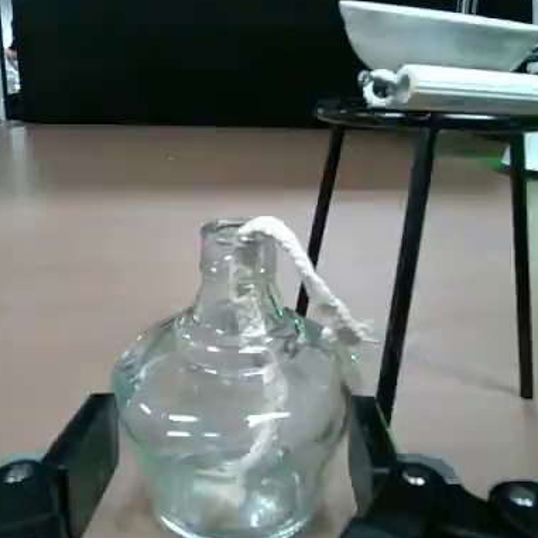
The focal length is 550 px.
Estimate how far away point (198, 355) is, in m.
0.149
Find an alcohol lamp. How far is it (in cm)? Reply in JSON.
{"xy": [236, 418], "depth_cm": 14.3}
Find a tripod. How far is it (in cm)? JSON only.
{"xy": [411, 257], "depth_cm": 17.7}
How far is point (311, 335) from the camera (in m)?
0.160
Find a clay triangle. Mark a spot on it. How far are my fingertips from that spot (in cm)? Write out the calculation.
Where the fingertips would meet: pixel (234, 412), depth ≈ 15.6 cm
Clay triangle: pixel (479, 89), depth ≈ 15.1 cm
Ahead = object depth − fingertip depth = 15.1 − 15.6 = -0.5 cm
Right of the fingertips ≈ 6.8 cm
Down from the fingertips ≈ -9.1 cm
Straight-line distance = √(ahead² + right² + down²) = √((-0.5)² + 6.8² + (-9.1)²) = 11.4 cm
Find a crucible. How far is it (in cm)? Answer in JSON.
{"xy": [439, 36], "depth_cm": 14.7}
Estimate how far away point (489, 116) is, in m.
0.156
